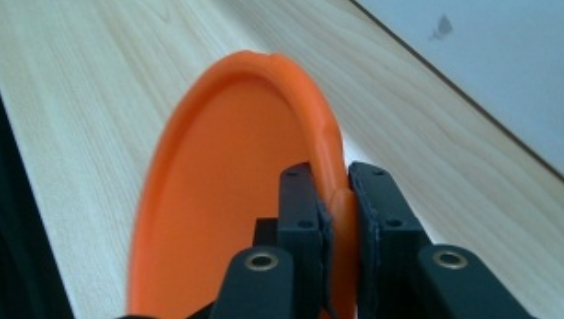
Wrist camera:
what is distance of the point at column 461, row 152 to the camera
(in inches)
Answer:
9.3 inches
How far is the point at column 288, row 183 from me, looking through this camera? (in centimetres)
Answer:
10.0 centimetres
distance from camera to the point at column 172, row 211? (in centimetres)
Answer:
20.4 centimetres
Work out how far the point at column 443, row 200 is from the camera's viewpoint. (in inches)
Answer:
8.6 inches
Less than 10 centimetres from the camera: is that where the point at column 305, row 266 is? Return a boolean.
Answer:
true
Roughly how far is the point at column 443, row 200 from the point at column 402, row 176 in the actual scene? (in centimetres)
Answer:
2.6 centimetres
